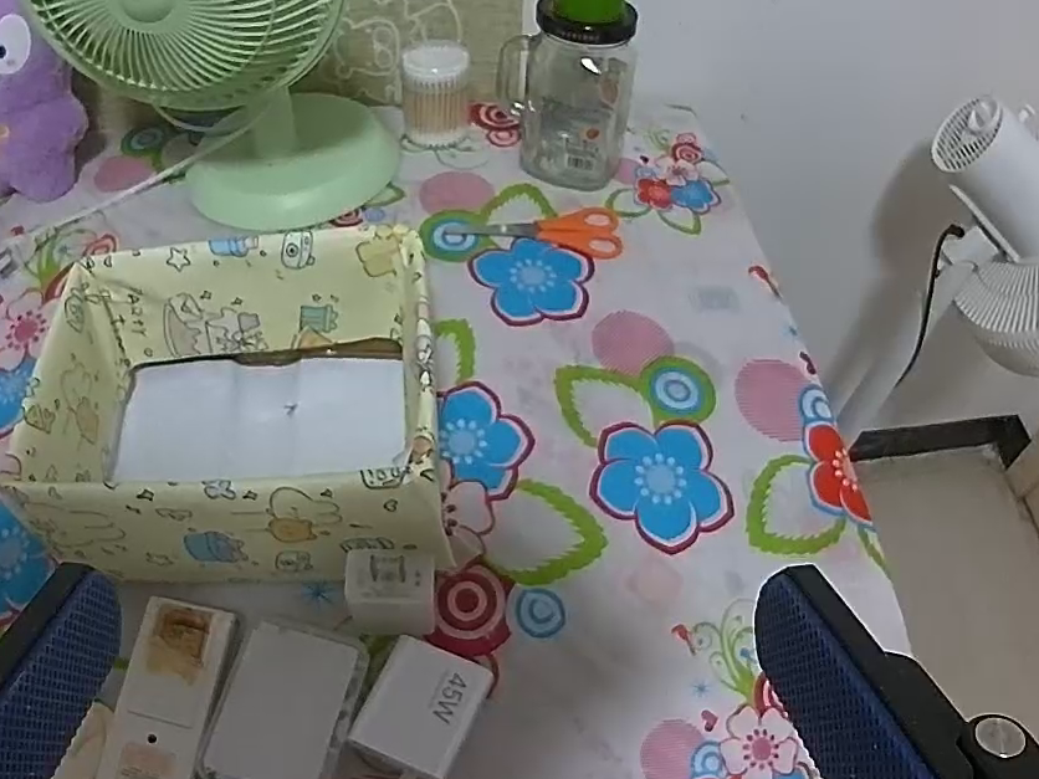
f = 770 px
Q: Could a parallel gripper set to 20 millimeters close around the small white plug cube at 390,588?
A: No
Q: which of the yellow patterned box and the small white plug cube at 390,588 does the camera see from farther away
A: The yellow patterned box
